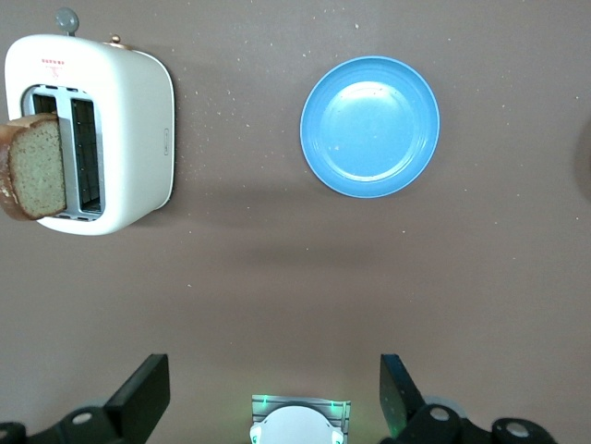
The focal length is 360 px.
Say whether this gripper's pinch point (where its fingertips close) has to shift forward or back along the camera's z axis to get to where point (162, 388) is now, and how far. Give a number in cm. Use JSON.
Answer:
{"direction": "back", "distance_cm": 2.0}

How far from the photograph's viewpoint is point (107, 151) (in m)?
0.399

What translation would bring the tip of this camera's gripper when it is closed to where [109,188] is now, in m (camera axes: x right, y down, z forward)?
(-0.209, -0.106, 0.248)

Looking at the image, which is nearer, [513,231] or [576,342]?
[513,231]

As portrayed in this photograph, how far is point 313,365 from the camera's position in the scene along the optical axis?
0.677 meters

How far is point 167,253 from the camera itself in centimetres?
61.5

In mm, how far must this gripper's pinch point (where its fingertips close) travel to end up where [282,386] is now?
587

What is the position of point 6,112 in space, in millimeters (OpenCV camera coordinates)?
(-451, -175, 547)

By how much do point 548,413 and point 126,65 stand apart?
91.8 centimetres

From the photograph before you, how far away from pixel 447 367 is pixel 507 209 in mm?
312

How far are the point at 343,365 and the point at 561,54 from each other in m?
0.603

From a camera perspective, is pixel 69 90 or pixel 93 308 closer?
pixel 69 90

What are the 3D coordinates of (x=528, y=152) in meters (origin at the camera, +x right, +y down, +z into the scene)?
(0.348, -0.112, 0.538)

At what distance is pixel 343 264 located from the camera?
1.996 feet

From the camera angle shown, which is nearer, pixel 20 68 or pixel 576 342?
pixel 20 68

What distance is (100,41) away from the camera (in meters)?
0.511

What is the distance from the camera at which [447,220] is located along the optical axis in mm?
577

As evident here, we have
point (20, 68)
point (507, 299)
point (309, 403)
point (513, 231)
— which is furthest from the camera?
point (309, 403)

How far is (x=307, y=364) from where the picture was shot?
2.220 feet

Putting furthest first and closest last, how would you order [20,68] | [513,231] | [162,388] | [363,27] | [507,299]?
1. [507,299]
2. [513,231]
3. [363,27]
4. [20,68]
5. [162,388]

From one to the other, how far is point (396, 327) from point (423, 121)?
35.8cm

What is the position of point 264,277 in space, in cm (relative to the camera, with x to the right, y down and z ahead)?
(-6.0, 9.0, 62.3)

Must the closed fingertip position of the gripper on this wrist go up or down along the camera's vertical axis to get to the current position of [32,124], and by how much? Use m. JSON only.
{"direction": "up", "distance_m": 0.165}

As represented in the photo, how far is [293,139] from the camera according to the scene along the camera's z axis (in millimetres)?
546

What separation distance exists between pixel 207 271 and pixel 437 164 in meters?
0.418

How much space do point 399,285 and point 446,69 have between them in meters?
0.345

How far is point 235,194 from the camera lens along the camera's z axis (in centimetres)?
57.7
